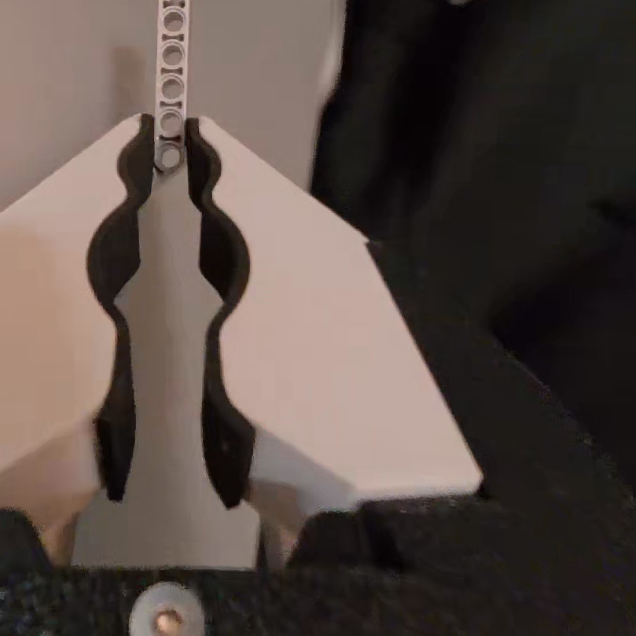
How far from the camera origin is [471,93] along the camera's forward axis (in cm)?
28.4

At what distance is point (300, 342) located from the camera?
84 millimetres

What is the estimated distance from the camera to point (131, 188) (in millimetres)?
108

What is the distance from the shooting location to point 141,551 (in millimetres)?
185

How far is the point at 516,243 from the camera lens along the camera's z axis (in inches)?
11.16

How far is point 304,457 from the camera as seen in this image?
0.236 feet

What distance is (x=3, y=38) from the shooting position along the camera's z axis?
0.145 metres

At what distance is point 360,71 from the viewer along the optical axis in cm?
31.5

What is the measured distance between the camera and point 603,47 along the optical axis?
0.278 meters
